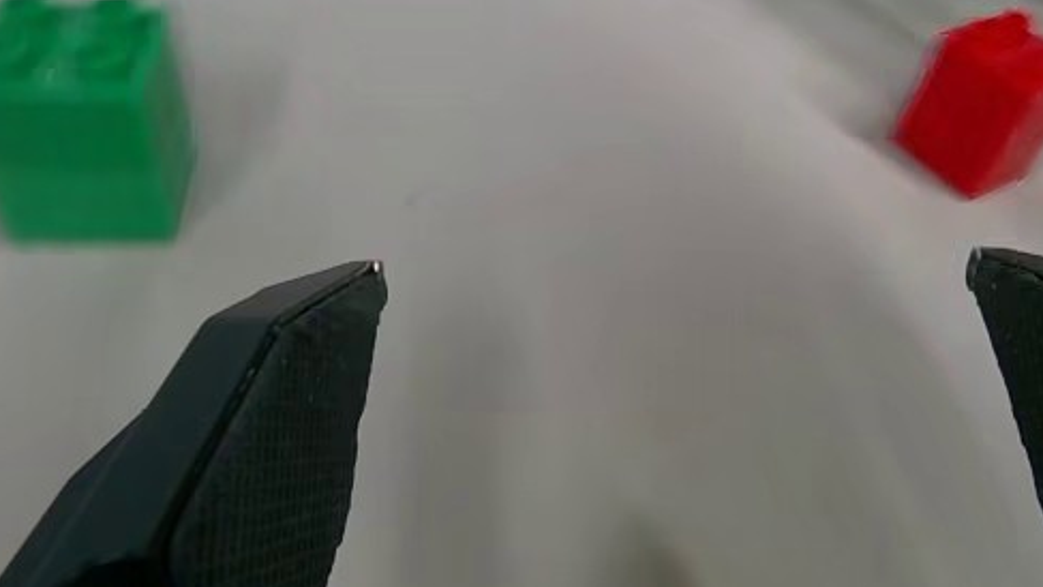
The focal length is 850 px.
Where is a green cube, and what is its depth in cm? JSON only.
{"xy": [65, 91], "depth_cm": 14.8}
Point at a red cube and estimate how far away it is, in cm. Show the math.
Location: (994, 95)
Endpoints: (938, 176), (1033, 31)
Size in pixels = √((1033 - 938)² + (176 - 31)²) = 173 px
Physical size ≈ 4.5 cm
Distance from the camera = focal length · physical size / size in pixels = 850 · 4.5 / 173 = 22.1 cm
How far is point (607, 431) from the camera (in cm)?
15.5
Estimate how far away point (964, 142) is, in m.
0.226
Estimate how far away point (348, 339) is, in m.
0.088
